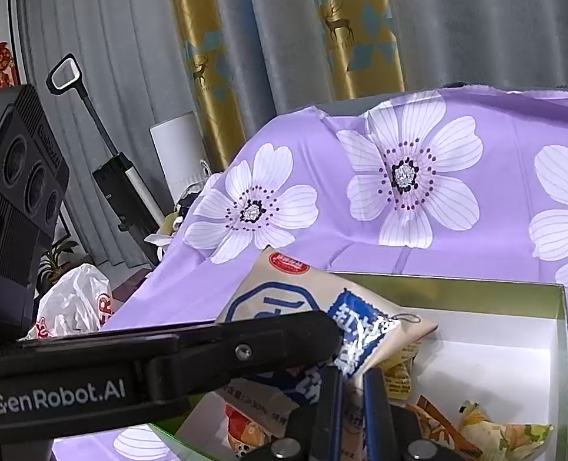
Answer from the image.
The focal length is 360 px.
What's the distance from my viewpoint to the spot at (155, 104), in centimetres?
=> About 135.6 cm
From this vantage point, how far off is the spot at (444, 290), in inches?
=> About 10.7 in
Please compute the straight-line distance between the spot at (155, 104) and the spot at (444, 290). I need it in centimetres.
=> About 139.3 cm
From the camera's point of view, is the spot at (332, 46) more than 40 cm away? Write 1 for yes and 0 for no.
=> 1
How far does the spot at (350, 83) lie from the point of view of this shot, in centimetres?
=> About 90.1 cm
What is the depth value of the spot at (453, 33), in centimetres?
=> About 73.7 cm
